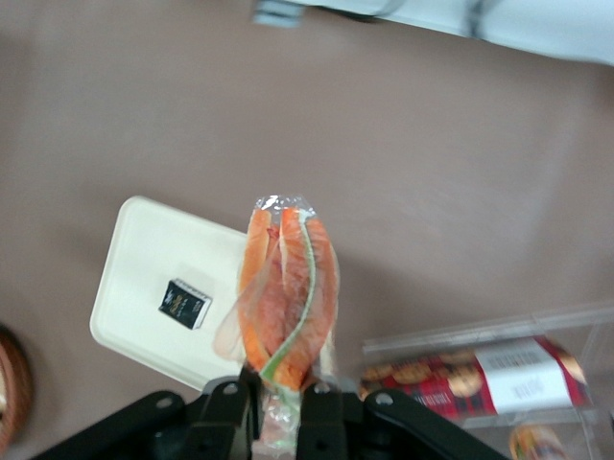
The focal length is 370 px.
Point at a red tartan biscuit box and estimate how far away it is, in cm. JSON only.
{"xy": [519, 374], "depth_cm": 39.1}
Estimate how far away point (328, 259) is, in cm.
15.3
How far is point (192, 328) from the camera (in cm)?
58.3
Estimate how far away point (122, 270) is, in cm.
65.0
